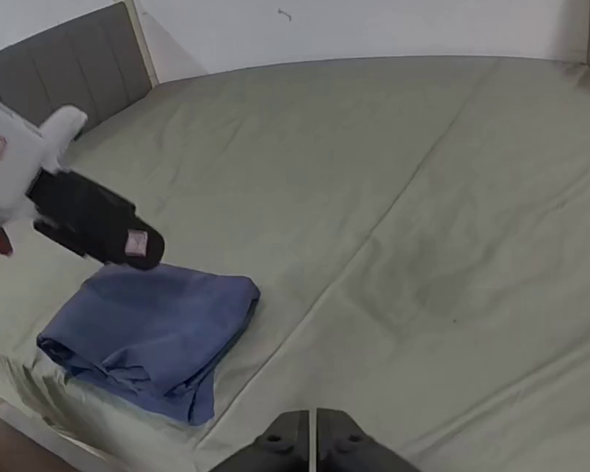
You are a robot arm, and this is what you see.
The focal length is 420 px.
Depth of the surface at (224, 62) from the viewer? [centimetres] Roughly 140.9 cm from the viewpoint.
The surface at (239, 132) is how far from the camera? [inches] Looks like 34.1 in.
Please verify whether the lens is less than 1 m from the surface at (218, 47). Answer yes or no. No
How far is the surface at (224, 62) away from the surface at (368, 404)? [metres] That's roughly 1.361 m.
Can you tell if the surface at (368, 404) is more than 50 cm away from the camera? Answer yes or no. No
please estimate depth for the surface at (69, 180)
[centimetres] About 27.4 cm from the camera.
